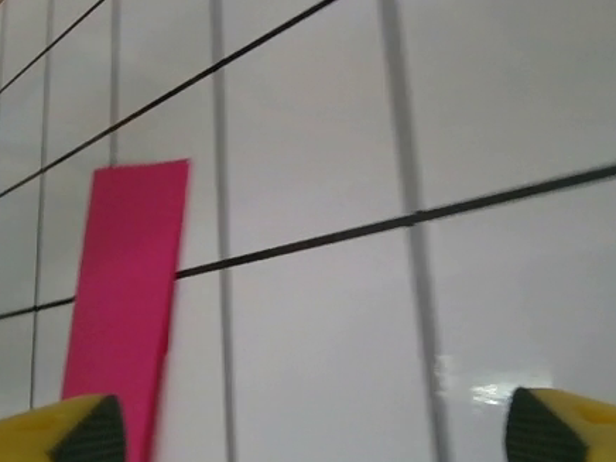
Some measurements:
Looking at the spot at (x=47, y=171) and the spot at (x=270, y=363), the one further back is the spot at (x=47, y=171).
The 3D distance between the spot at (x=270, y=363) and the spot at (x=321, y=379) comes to 0.028 m.
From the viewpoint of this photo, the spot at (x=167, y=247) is 0.285 m away.
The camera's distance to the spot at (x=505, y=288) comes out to 0.167 m.
